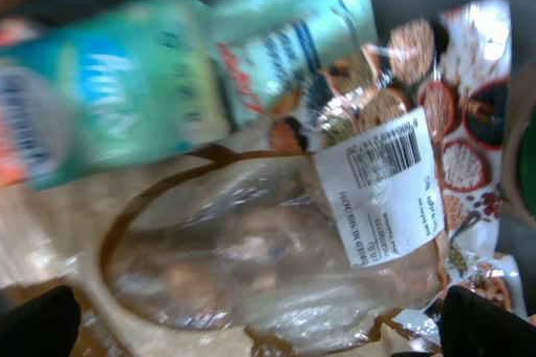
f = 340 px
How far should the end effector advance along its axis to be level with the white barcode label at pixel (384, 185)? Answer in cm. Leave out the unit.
3.5
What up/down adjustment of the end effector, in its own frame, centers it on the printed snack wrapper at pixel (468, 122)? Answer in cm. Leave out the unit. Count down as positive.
-4.1
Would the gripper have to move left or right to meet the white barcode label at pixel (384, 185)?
right
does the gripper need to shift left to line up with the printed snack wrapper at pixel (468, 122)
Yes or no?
no
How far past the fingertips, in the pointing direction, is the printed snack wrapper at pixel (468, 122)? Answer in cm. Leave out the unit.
4.0
